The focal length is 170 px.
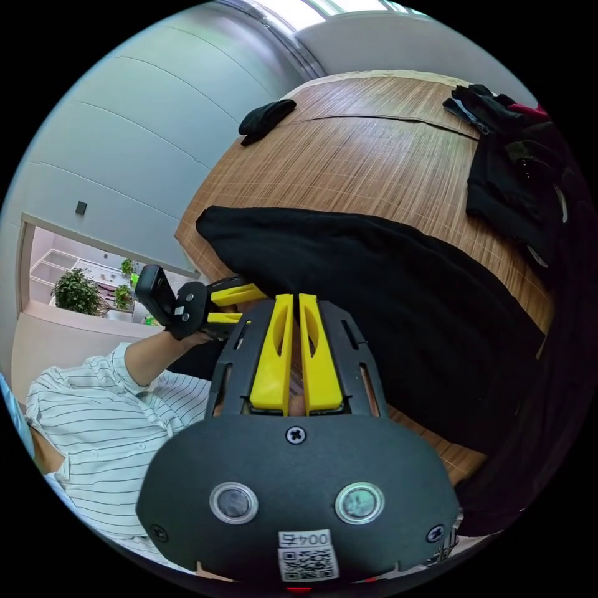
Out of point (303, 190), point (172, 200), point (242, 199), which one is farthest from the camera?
point (172, 200)

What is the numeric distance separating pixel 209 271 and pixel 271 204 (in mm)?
345

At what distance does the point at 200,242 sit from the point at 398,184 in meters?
0.808

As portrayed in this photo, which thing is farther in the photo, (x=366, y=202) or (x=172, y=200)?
(x=172, y=200)

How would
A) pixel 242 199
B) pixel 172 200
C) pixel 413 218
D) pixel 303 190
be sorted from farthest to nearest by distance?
pixel 172 200 > pixel 242 199 > pixel 303 190 > pixel 413 218

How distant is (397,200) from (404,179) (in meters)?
0.081

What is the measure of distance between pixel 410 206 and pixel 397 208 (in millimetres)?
33

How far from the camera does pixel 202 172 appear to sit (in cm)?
123.8

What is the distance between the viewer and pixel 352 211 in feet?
1.236

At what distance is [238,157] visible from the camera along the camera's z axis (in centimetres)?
79.1

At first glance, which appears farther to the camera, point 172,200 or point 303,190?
point 172,200

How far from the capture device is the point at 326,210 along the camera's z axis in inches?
16.32

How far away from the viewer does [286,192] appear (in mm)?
504

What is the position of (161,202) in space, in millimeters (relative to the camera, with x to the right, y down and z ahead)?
(-1247, -900, 1092)

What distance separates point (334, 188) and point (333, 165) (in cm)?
11.1

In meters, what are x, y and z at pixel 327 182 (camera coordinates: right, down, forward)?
(0.080, -0.352, 0.432)

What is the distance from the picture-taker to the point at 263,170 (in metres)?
0.612

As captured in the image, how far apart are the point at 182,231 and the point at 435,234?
1.260 meters

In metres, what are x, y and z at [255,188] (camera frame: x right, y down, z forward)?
(-0.186, -0.464, 0.602)

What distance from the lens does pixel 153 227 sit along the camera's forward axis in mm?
1146

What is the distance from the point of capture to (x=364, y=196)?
1.206ft

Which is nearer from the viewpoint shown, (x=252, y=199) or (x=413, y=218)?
(x=413, y=218)

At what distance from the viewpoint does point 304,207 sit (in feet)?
1.476
